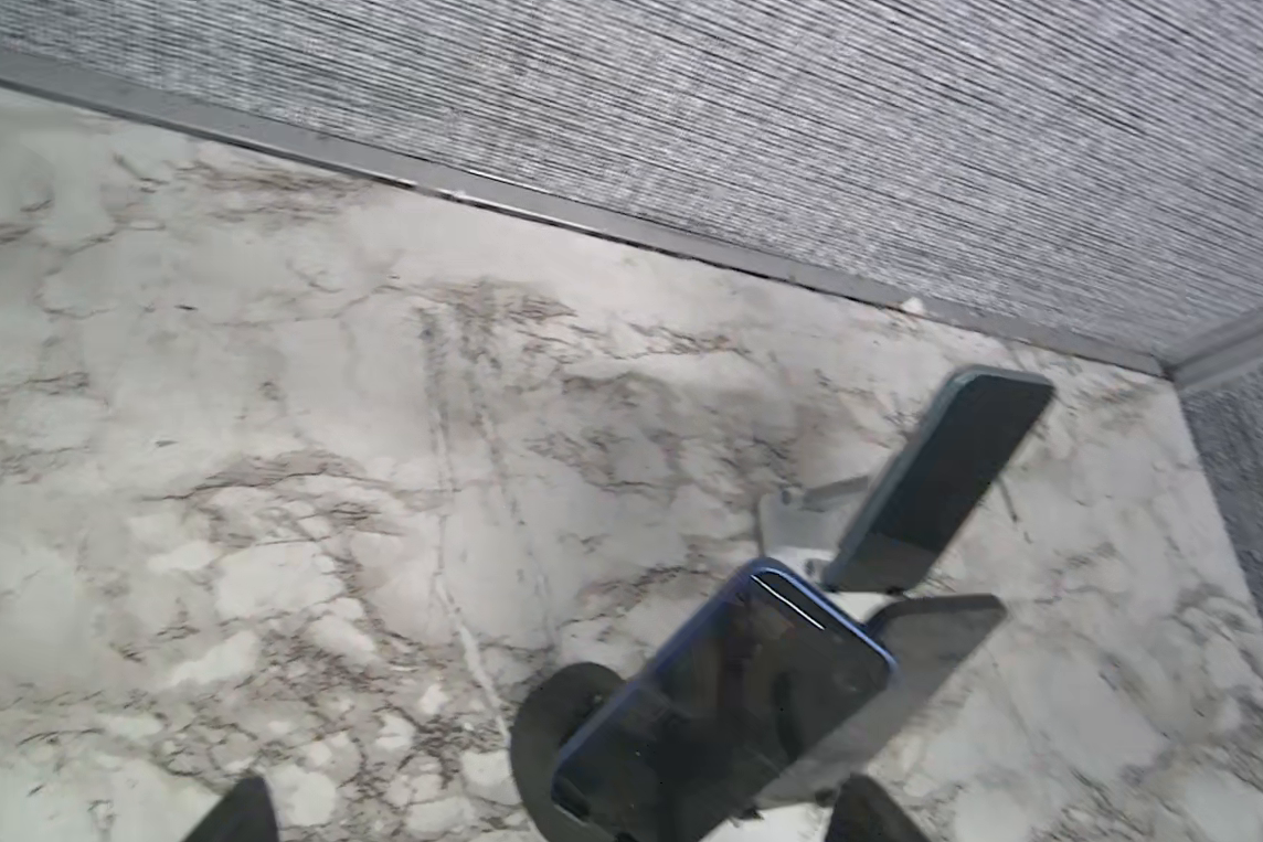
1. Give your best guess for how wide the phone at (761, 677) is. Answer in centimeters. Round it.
7 centimeters
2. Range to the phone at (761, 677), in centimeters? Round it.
Roughly 29 centimeters.
